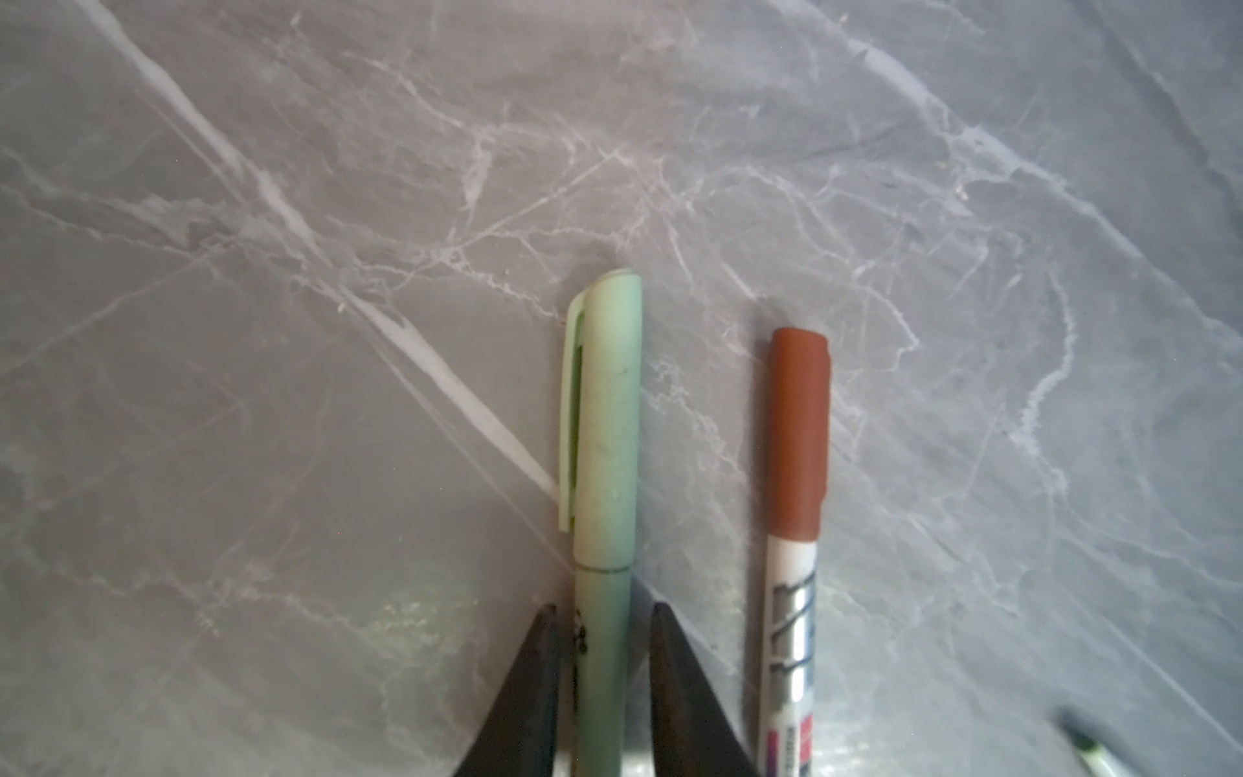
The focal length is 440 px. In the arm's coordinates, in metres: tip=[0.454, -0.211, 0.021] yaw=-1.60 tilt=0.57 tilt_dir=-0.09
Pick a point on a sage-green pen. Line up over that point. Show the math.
Sage-green pen: pixel (599, 673)
Where the gripper would land: (608, 627)
Offset right in the picture ≈ -0.002 m
Offset up in the picture ≈ -0.005 m
Picture right, in the arm's axes = (cos(yaw), sin(yaw)) = (cos(-1.60), sin(-1.60)) = (-0.029, -1.000)
Picture up, in the arm's axes = (-sin(yaw), cos(yaw)) = (1.000, -0.029)
Move = offset right × picture right + offset up × picture up = -0.002 × (-0.029, -1.000) + (-0.005) × (1.000, -0.029) = (-0.005, 0.002) m
New position = tip + move = (0.454, -0.211) + (-0.005, 0.002) = (0.449, -0.209) m
Length of the move = √((-0.005)² + 0.002²) = 0.005 m
Lined up already (within 0.02 m)? 0.005 < 0.02, so yes
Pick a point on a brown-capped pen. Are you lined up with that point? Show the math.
Brown-capped pen: pixel (796, 438)
Where the gripper would land: (608, 627)
Offset right in the picture ≈ 0.040 m
Offset up in the picture ≈ 0.038 m
Picture right, in the arm's axes = (cos(yaw), sin(yaw)) = (cos(-1.60), sin(-1.60)) = (-0.029, -1.000)
Picture up, in the arm's axes = (-sin(yaw), cos(yaw)) = (1.000, -0.029)
Move = offset right × picture right + offset up × picture up = 0.040 × (-0.029, -1.000) + 0.038 × (1.000, -0.029) = (0.037, -0.041) m
New position = tip + move = (0.454, -0.211) + (0.037, -0.041) = (0.491, -0.252) m
Length of the move = √(0.037² + (-0.041)²) = 0.055 m
Lined up (within 0.02 m)? 0.055 ≥ 0.02, so no
